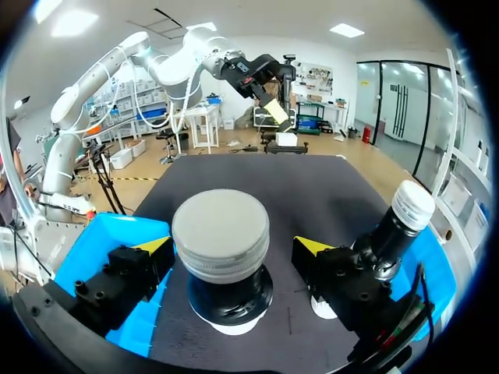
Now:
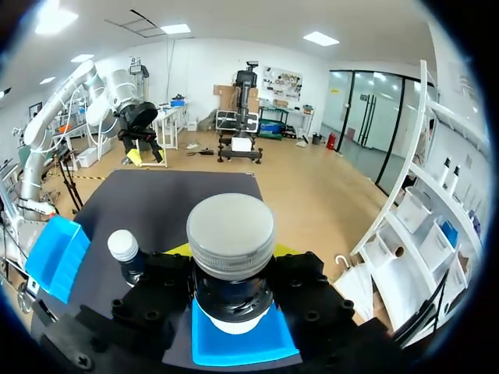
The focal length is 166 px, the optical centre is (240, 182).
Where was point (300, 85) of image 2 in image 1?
[331, 79]
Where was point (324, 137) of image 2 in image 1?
[359, 131]
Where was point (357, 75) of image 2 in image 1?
[383, 65]
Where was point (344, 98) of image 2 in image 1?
[374, 90]
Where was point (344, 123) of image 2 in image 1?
[377, 115]
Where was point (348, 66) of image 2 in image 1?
[375, 57]
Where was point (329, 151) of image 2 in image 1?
[365, 145]
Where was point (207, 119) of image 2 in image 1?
[243, 117]
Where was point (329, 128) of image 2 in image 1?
[360, 123]
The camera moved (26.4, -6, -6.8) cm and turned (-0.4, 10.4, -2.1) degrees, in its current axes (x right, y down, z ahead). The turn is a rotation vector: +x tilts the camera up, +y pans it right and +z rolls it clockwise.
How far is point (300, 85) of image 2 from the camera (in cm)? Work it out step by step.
Match in image 1: (331, 79)
Lens distortion: too large to triangulate
Depth: about 367.0 cm
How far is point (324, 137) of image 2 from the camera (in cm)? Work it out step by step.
Match in image 1: (359, 131)
Lens distortion: too large to triangulate
Depth: about 409.0 cm
